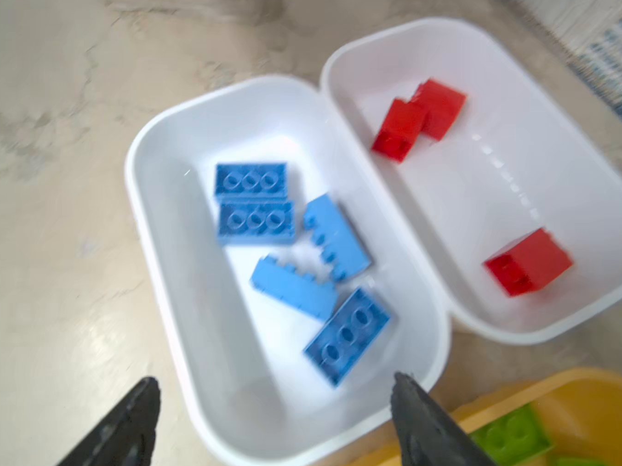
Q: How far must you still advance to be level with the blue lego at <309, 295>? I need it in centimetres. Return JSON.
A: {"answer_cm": 11.7}
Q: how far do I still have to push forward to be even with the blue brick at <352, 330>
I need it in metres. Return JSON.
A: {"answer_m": 0.105}
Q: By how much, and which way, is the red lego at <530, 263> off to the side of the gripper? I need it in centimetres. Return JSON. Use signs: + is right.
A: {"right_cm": 19.0}
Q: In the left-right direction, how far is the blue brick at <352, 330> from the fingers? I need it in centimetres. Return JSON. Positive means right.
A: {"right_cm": 5.8}
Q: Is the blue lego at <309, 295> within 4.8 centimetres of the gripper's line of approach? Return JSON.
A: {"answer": false}
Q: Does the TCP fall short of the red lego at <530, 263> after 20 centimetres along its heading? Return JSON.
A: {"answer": false}
